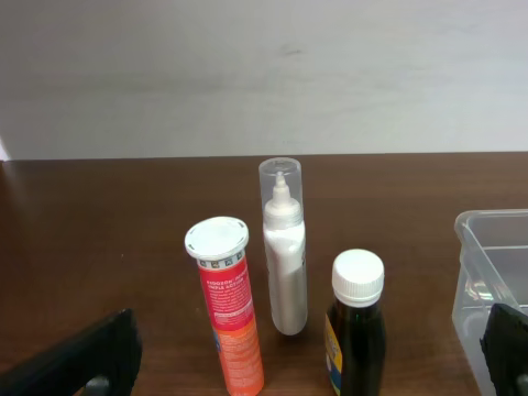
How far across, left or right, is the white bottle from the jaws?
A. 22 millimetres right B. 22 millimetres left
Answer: B. 22 millimetres left
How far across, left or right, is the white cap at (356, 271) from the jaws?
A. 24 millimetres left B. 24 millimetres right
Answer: B. 24 millimetres right
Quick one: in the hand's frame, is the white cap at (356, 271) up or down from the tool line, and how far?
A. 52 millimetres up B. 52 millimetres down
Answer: B. 52 millimetres down
